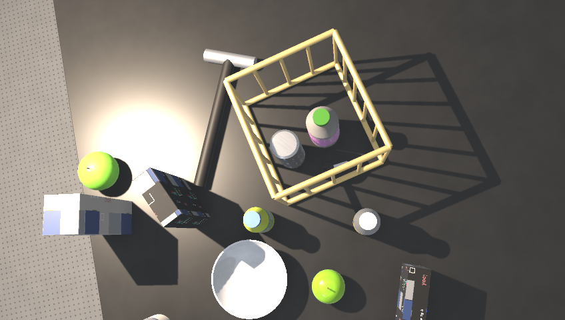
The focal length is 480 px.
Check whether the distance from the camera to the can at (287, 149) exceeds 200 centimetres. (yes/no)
No.
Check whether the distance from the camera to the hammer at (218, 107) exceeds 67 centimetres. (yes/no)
Yes.
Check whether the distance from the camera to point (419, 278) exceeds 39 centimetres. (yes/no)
Yes.
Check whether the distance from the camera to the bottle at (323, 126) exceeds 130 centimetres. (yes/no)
No.
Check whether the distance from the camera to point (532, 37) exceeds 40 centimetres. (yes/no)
Yes.
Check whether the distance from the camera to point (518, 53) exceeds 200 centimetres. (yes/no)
No.
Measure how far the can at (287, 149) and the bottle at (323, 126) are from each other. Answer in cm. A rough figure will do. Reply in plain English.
The direct distance between the can at (287, 149) and the bottle at (323, 126) works out to 8 centimetres.
